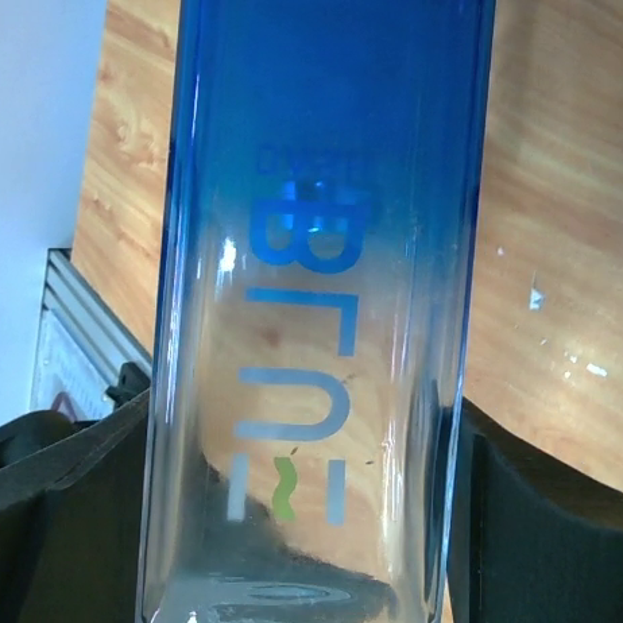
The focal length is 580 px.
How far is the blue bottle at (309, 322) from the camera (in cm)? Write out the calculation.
Actual span ~ 5.3 cm
Opposite edges: (159, 311), (464, 334)
Span in pixels = sqrt((464 - 159)**2 + (334 - 311)**2) = 306 px
Depth = focal length * actual span / span in pixels = 580 * 5.3 / 306 = 10.0 cm
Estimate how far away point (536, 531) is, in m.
0.07
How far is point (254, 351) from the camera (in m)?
0.10
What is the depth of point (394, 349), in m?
0.10
